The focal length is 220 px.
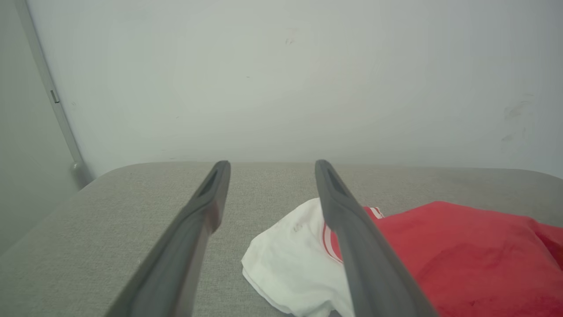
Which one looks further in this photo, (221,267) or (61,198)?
(61,198)

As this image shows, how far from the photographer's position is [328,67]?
57.4 centimetres

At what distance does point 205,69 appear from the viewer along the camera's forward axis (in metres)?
0.566

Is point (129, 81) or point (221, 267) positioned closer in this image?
point (221, 267)

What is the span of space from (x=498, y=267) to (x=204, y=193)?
0.990ft

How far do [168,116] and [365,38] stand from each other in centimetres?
57.8

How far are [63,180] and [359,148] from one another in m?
0.897

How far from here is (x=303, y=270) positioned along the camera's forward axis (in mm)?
211

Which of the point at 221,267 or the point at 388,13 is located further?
the point at 388,13

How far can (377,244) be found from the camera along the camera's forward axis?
6.2 cm

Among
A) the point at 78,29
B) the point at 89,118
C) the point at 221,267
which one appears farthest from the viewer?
the point at 89,118

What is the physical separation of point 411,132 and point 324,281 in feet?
2.036

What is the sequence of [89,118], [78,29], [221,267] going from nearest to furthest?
1. [221,267]
2. [78,29]
3. [89,118]

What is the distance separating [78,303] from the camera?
0.652 feet

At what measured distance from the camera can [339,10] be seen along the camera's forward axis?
1.703ft

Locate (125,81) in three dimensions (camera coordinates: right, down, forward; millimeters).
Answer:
(-417, -192, 571)

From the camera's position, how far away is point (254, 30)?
53.1cm

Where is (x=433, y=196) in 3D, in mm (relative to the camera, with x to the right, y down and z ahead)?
(271, 78, 374)

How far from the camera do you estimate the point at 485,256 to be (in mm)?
219

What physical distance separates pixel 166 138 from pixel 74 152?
11.56 inches

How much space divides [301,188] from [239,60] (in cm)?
37.7

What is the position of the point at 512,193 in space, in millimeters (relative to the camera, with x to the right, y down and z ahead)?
(451, 80, 395)

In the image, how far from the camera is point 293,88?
59.4 centimetres
